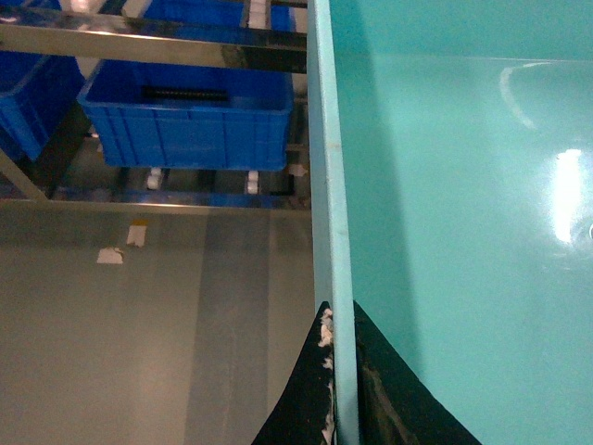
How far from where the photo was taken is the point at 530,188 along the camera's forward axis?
0.202m

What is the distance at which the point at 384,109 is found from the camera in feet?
0.688

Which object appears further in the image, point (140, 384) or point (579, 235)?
point (140, 384)

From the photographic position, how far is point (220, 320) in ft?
3.155

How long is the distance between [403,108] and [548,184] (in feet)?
0.292

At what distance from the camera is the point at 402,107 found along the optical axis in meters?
0.212

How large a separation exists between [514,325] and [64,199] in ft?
3.083

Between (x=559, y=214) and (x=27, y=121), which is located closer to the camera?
(x=559, y=214)

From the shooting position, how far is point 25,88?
72.7cm

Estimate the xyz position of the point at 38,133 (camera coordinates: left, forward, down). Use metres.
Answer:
(0.560, 0.784, -0.206)

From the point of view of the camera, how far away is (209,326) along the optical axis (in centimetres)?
95.3

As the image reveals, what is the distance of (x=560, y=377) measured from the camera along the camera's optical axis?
17.3cm

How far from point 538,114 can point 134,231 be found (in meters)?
1.063

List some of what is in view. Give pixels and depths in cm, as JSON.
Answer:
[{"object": "dark blue crate", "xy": [185, 126], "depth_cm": 77.1}]

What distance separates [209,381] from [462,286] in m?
0.836

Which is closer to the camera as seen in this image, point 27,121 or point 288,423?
point 288,423

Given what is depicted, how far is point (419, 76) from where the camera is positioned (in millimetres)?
219

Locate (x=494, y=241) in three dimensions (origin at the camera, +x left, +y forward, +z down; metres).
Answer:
(-0.097, 0.191, 0.006)
